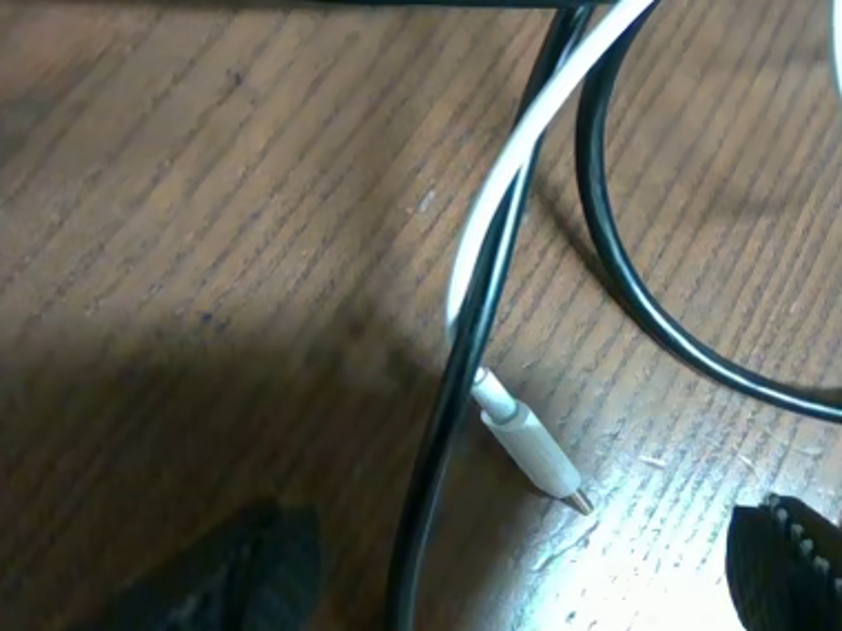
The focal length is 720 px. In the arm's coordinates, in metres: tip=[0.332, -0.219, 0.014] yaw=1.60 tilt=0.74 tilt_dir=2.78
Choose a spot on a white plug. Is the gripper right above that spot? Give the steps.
White plug: pixel (510, 419)
Where the gripper would land: (475, 520)
Gap right in the image ≈ 0.004 m
Gap up in the image ≈ 0.016 m
Image right, in the arm's axes = (cos(yaw), sin(yaw)) = (cos(1.60), sin(1.60)) = (-0.029, 1.000)
Image up, in the arm's axes = (-sin(yaw), cos(yaw)) = (-1.000, -0.029)
Move = gap right × image right + gap up × image up = 0.004 × (-0.029, 1.000) + 0.016 × (-1.000, -0.029) = (-0.016, 0.004) m
New position = tip + move = (0.332, -0.219) + (-0.016, 0.004) = (0.316, -0.215) m
Distance to move = √((-0.016)² + 0.004²) = 0.016 m
Lined up (within 0.02 m)? 0.016 < 0.02, so yes
